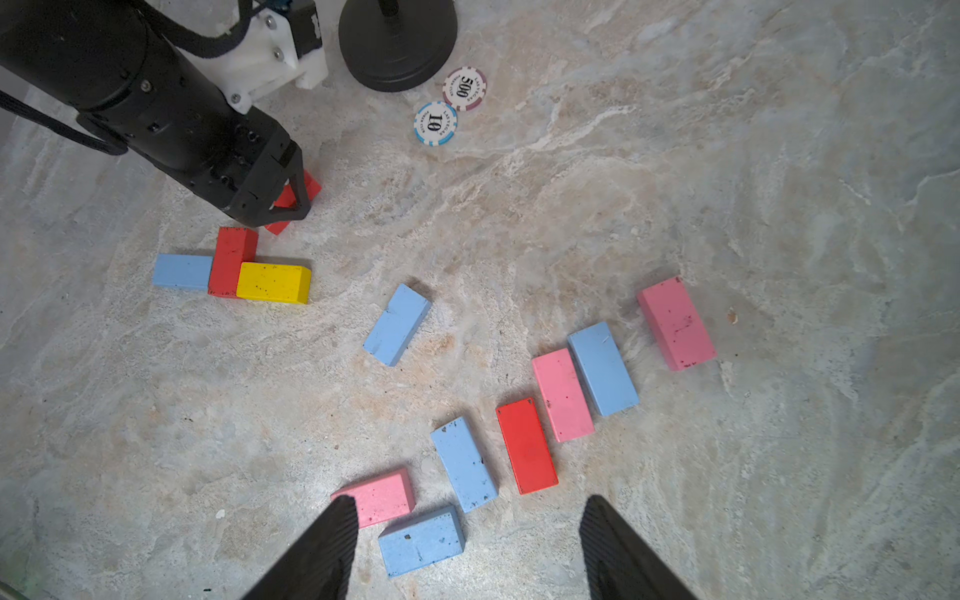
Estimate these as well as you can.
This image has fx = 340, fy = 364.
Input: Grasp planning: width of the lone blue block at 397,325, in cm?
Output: 3
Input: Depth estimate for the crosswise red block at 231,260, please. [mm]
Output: 308
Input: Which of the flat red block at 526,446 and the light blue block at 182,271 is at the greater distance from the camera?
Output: light blue block
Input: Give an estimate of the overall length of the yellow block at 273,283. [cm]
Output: 6
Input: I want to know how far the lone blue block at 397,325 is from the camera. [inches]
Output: 11
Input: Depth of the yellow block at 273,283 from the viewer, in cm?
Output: 30
